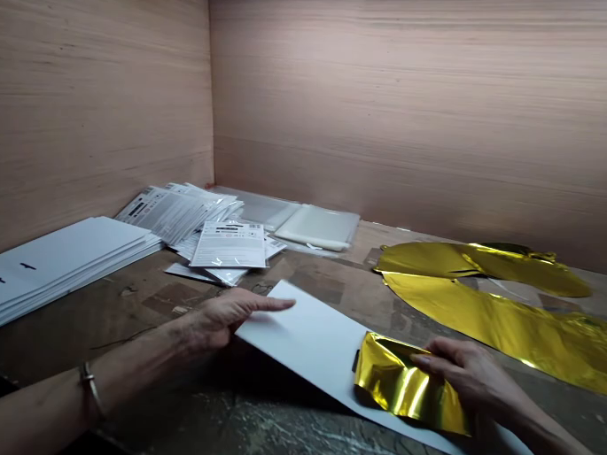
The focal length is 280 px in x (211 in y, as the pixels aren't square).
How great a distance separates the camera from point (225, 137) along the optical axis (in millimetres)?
700

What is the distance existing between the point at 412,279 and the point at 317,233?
214 mm

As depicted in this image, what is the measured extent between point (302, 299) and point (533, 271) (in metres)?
0.51

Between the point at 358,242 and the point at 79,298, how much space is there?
0.49 metres

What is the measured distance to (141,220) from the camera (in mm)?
535

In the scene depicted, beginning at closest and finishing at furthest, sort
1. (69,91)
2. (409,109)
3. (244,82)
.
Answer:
(69,91), (409,109), (244,82)

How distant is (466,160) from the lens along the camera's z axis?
0.54m

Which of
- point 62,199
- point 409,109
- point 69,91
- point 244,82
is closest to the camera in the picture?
point 69,91

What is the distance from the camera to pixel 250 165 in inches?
28.52

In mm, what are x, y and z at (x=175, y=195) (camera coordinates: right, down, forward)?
(-257, -86, 548)

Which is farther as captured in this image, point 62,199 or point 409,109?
point 409,109

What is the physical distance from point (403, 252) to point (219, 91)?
25.04 inches

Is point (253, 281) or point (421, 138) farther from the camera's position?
point (421, 138)

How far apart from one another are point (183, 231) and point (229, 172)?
12.97 inches

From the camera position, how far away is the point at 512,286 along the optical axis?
51.8 cm

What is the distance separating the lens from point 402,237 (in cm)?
64.4

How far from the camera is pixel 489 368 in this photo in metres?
0.28

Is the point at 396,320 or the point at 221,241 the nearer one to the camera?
the point at 396,320

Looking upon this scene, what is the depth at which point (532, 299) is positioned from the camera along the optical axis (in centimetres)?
49.0

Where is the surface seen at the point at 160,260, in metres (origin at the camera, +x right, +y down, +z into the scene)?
(-0.245, 0.073, 0.486)

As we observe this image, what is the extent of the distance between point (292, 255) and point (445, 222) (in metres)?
0.38

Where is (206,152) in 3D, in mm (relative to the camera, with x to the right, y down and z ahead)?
(-258, -262, 711)

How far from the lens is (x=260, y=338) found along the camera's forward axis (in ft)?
1.00
